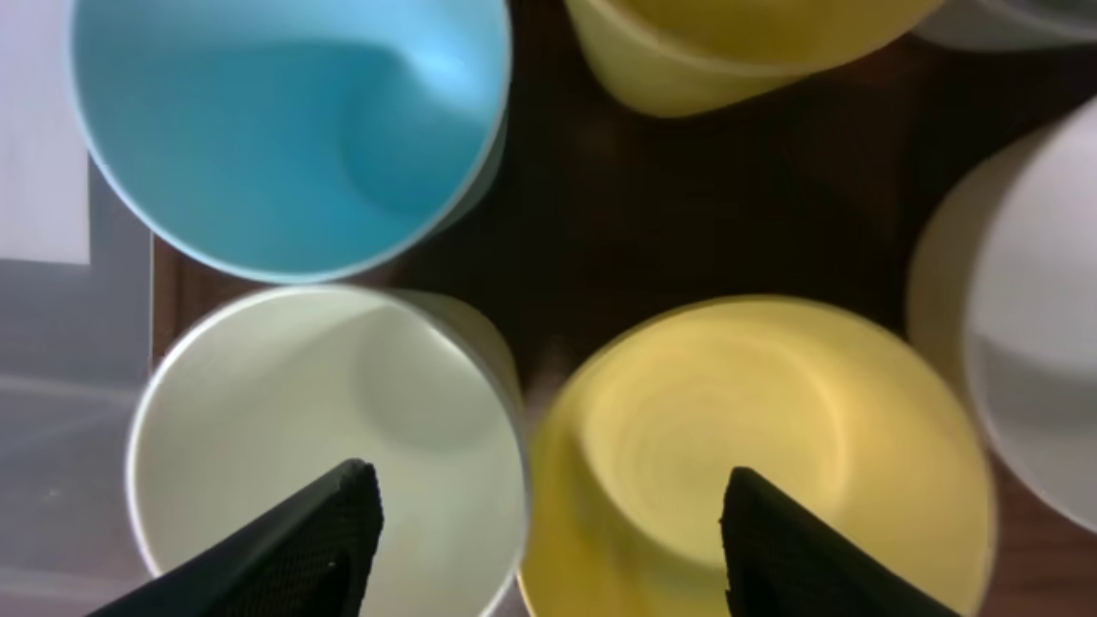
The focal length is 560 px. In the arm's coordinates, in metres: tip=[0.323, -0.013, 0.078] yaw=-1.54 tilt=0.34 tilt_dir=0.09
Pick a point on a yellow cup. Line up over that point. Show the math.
Yellow cup: at (755, 453)
Spot straight below the gripper: (543, 492)
Error right in the image: about 0.067 m
Error up in the image: about -0.020 m (as if seen from straight overhead; perspective puts the point's pixel above the landing spot)
Image right, in the arm's axes = (cos(yaw), sin(yaw)) = (cos(-1.54), sin(-1.54)) = (0.031, -1.000)
Image up, in the arm's axes = (-sin(yaw), cos(yaw)) = (1.000, 0.031)
Move = error right * image right + error up * image up = 0.067 * (0.031, -1.000) + (-0.020) * (1.000, 0.031) = (-0.018, -0.068) m
New position = tip + move = (0.323, -0.013) + (-0.018, -0.068) = (0.305, -0.081) m
Length of the move = sqrt((-0.018)^2 + (-0.068)^2) = 0.070 m
Lined up already (within 0.02 m)? 0.070 >= 0.02, so no
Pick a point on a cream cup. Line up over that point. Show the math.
Cream cup: at (328, 448)
Spot straight below the gripper: (543, 492)
Error right in the image: about -0.064 m
Error up in the image: about -0.013 m (as if seen from straight overhead; perspective puts the point's pixel above the landing spot)
Image right, in the arm's axes = (cos(yaw), sin(yaw)) = (cos(-1.54), sin(-1.54)) = (0.031, -1.000)
Image up, in the arm's axes = (-sin(yaw), cos(yaw)) = (1.000, 0.031)
Move = error right * image right + error up * image up = -0.064 * (0.031, -1.000) + (-0.013) * (1.000, 0.031) = (-0.015, 0.064) m
New position = tip + move = (0.323, -0.013) + (-0.015, 0.064) = (0.308, 0.051) m
Length of the move = sqrt((-0.015)^2 + 0.064^2) = 0.066 m
Lined up already (within 0.02 m)? 0.066 >= 0.02, so no
